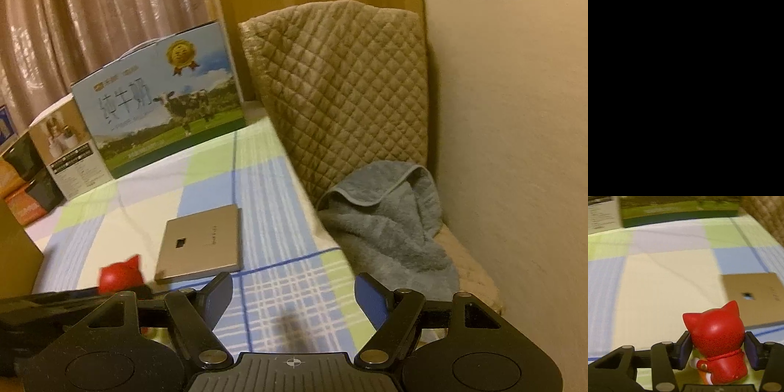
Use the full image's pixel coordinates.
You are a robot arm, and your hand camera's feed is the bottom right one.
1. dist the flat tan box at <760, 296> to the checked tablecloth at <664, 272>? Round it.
14 cm
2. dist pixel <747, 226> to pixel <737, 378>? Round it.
35 cm
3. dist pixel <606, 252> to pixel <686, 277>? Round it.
16 cm
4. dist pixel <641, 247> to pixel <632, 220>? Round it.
9 cm
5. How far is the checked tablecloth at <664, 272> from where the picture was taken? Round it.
26 cm
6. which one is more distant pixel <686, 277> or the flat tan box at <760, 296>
Pixel <686, 277>
